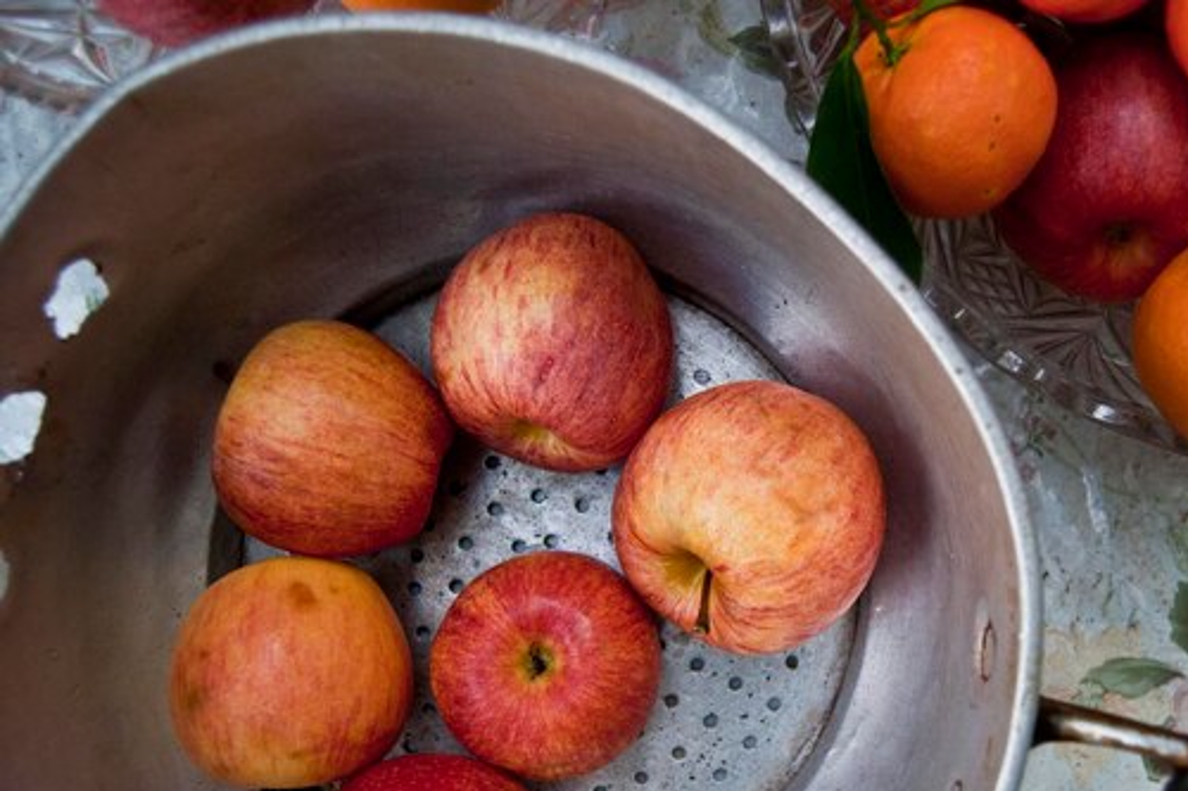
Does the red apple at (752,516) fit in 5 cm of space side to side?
No
